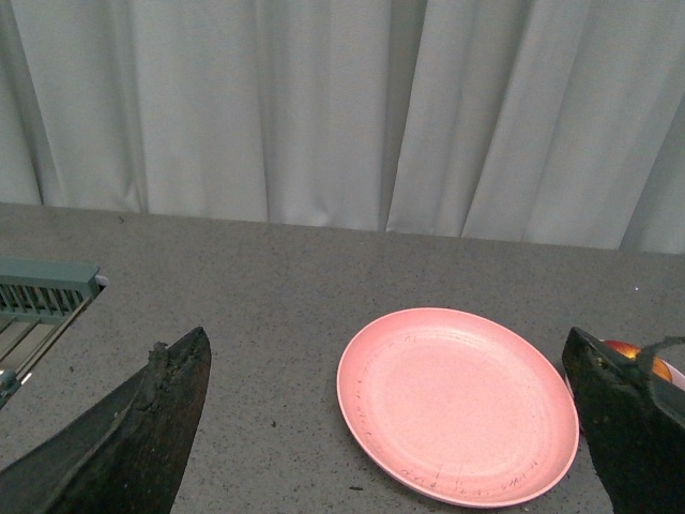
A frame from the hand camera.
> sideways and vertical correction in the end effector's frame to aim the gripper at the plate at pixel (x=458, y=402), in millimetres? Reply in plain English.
You'd move 106 millimeters right and 264 millimeters down.
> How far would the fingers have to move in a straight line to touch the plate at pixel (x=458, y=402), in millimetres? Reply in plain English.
Looks like 359 millimeters.
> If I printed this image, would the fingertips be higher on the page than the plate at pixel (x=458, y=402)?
Yes.
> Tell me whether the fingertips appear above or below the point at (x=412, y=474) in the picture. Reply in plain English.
In the picture, the fingertips are above the point at (x=412, y=474).
